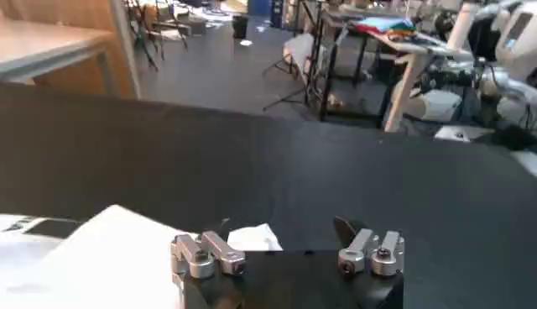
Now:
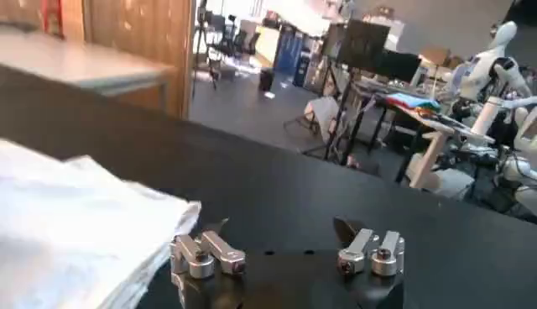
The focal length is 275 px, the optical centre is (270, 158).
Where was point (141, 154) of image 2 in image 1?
[32, 146]
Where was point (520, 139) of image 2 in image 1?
[501, 47]
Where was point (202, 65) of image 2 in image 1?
[169, 21]
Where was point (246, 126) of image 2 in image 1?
[223, 81]
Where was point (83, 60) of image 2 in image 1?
out of view
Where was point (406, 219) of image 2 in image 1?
[333, 167]
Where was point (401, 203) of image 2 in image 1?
[333, 148]
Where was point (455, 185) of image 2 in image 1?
[441, 107]
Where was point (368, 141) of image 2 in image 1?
[352, 75]
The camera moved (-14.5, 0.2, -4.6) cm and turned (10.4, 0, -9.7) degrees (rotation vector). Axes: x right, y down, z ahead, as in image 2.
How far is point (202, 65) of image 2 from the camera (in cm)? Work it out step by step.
Match in image 1: (169, 21)
Lens distortion: small
Without the rotation = (169, 21) rotated by (-10.4, 0, 9.7) degrees = (195, 65)
Parallax in x = 195 - 202 = -7 px, too small to triangulate
Depth ≈ 522.8 cm
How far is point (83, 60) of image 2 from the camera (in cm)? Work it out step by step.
Match in image 1: out of view, so can't triangulate
Depth ≈ 95.7 cm
